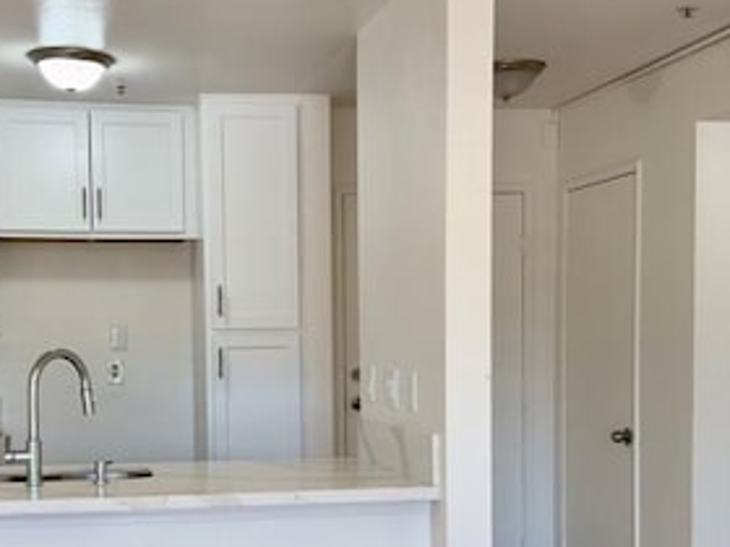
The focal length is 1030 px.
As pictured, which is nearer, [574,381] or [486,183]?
[486,183]

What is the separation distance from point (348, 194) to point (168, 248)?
3.11 ft

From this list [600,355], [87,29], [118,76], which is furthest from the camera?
[600,355]

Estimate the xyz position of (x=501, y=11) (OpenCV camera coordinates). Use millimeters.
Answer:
(435, -844, 3578)

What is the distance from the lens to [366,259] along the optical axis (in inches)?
143

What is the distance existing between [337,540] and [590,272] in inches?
96.0

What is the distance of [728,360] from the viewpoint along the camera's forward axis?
421 cm

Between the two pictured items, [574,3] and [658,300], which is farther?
[658,300]

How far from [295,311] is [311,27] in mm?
1367

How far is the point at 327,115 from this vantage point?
4612mm

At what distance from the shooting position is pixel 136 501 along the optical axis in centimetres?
266

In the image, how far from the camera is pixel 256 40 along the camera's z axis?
12.2 feet

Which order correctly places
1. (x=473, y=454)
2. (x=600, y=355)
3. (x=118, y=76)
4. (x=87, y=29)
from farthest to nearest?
(x=600, y=355)
(x=118, y=76)
(x=87, y=29)
(x=473, y=454)

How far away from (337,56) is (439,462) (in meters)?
1.73

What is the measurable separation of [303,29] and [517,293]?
2.08 meters

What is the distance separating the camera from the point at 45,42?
3658 millimetres

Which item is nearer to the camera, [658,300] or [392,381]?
[392,381]

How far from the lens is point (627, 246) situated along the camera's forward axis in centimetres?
468

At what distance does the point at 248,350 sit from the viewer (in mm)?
4507

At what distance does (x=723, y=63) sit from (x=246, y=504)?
97.5 inches

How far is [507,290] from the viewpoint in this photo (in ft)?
17.1

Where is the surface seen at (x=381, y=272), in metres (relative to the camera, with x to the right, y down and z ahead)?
(0.05, 0.00, 3.46)

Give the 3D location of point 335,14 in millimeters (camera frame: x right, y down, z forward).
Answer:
(-108, -832, 3487)
